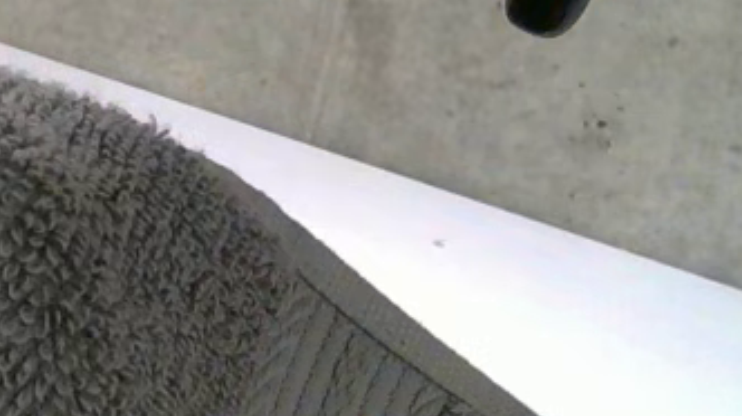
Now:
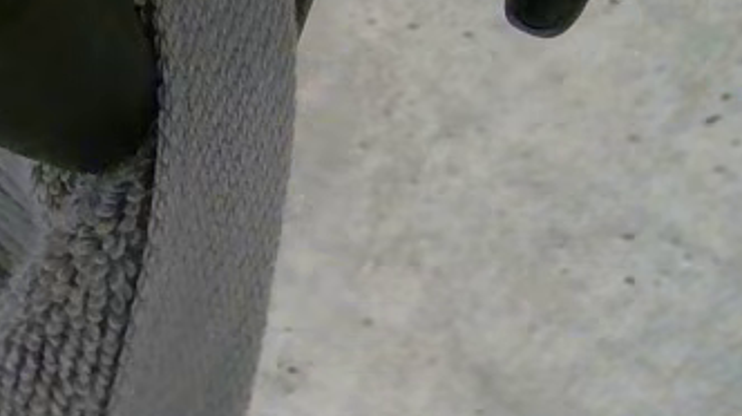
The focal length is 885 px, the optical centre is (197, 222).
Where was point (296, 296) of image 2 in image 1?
[579, 47]
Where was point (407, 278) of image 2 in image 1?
out of view
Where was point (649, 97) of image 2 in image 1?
out of view
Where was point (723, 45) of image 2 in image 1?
out of view
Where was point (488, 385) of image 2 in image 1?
out of view
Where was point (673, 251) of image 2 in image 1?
out of view
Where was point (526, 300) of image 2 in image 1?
out of view
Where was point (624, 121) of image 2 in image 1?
out of view
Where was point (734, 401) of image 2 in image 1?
out of view
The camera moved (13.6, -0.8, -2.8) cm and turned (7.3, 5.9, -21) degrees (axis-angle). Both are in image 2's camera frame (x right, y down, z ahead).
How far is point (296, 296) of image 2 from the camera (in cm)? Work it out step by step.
Match in image 1: (579, 47)
Lens distortion: small
Corrected for the turn = (579, 47) rotated by (-7.3, -5.9, 21) degrees = (490, 289)
Shift in x = 490 - 296 = 194 px
Pixels from centre = 490 - 197 = 293 px
Depth = (focal length · move right - pixels from centre · move ahead) / shift = (885 · 13.6 - 293 · (-2.8)) / 194 = (12036 - (-820.4)) / 194 = 12856.4 / 194 = 66.3 cm
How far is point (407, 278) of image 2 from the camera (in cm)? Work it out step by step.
Match in image 1: out of view, so can't triangulate
Depth ≈ 61.1 cm
